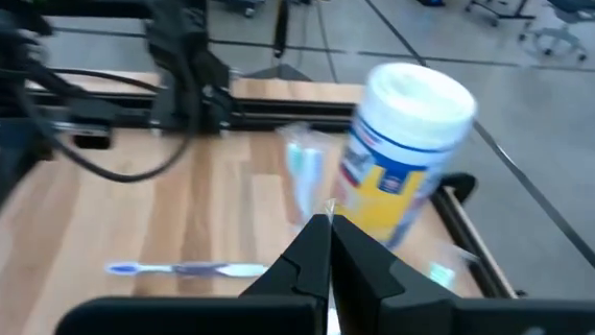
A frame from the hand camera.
How far does pixel (374, 12) lie from the point of view of this shot (metres)? A rough figure will do. Use a full sentence.
From where the picture was taken, pixel (374, 12) is about 4.0 meters away.
Distance of pixel (100, 47) from the lens (metres)? A rough figure will do. Use a full sentence.
In camera coordinates, pixel (100, 47) has a depth of 2.5 meters.
How far away does pixel (450, 69) sit from the point where this was shot (metres)? A rough figure will do. Use a full sentence.
Pixel (450, 69) appears at a camera distance of 3.1 meters.
I'd like the distance from the camera to pixel (539, 174). [metres] A rough figure will do. Use a full sentence.
Pixel (539, 174) is at a depth of 2.1 meters.
Pixel (167, 44) closer than pixel (593, 14)?
Yep
Need depth of pixel (477, 115) from the camera. [metres] A rough figure will do. Use a full sentence.
The camera sees pixel (477, 115) at a depth of 2.5 meters.
